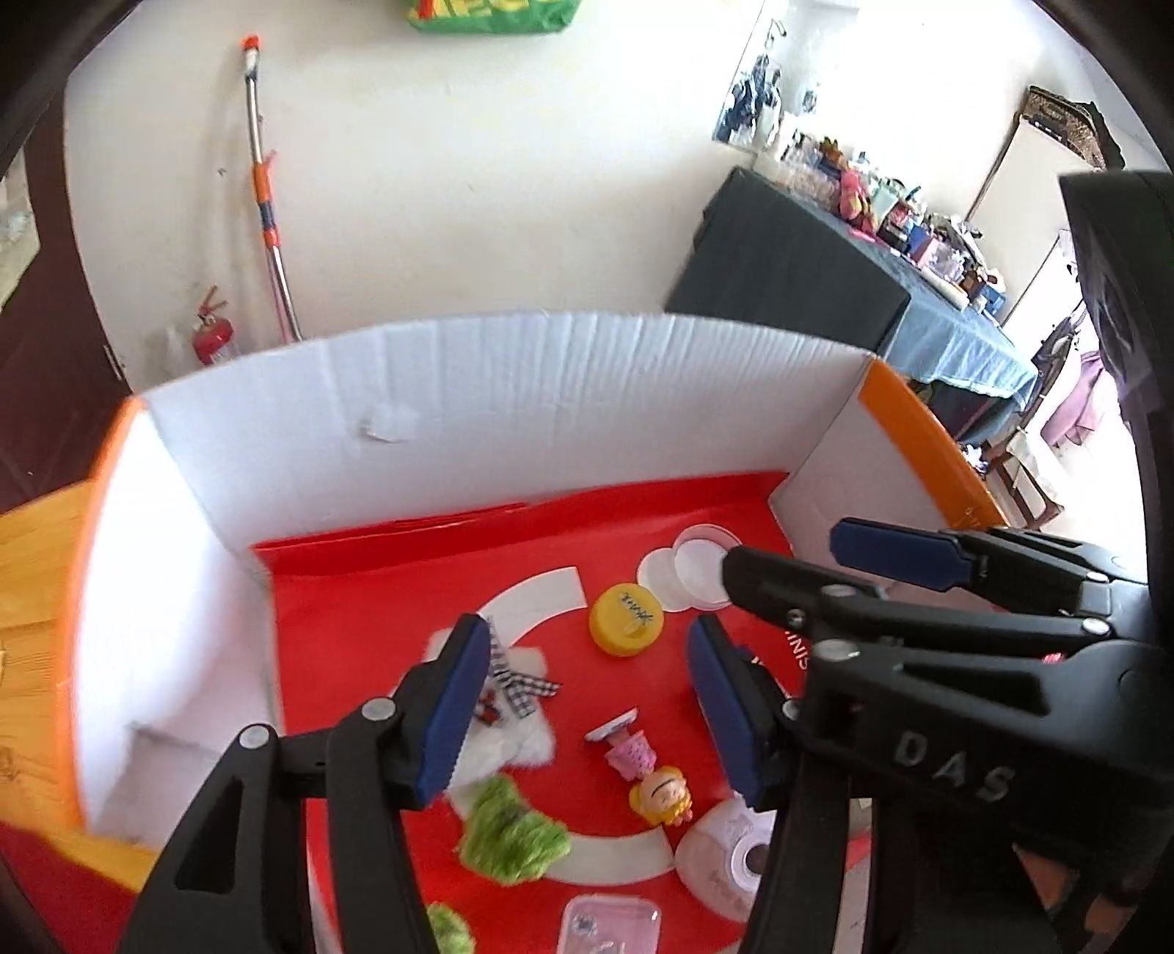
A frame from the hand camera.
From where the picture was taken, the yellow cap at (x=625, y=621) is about 18 cm away.
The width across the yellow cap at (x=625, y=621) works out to 3 cm.
